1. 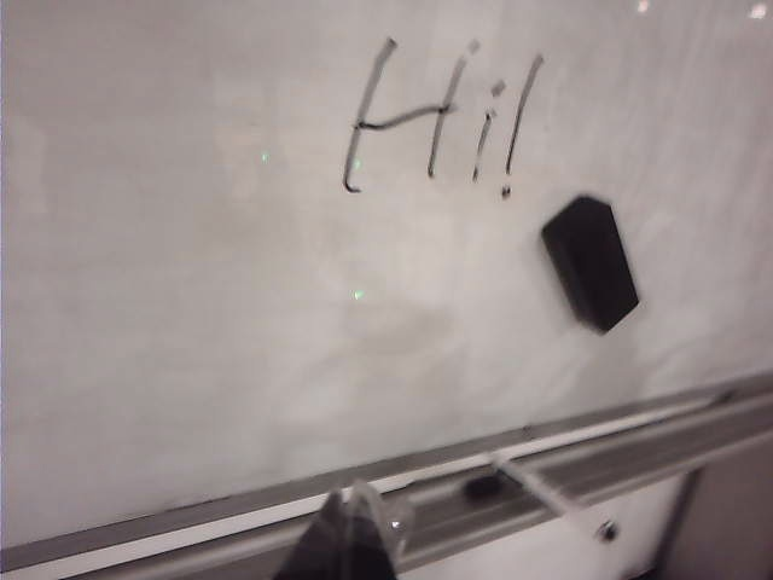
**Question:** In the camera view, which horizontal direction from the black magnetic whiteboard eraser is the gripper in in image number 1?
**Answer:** left

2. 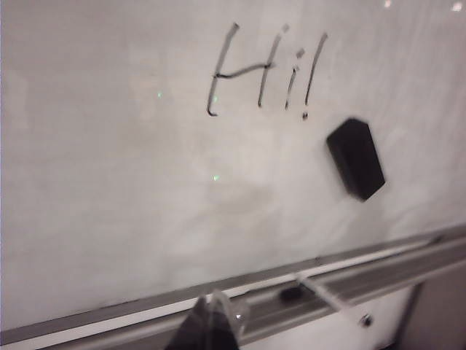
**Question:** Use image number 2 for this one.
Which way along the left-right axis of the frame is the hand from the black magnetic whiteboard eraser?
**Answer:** left

